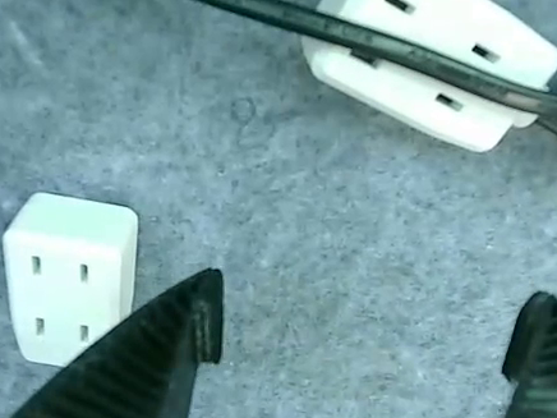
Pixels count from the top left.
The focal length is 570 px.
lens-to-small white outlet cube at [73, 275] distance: 15 centimeters
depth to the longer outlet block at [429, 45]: 12 centimeters
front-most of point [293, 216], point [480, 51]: Point [480, 51]
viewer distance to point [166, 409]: 9 centimeters
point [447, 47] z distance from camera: 12 centimeters
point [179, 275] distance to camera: 17 centimeters
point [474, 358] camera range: 21 centimeters
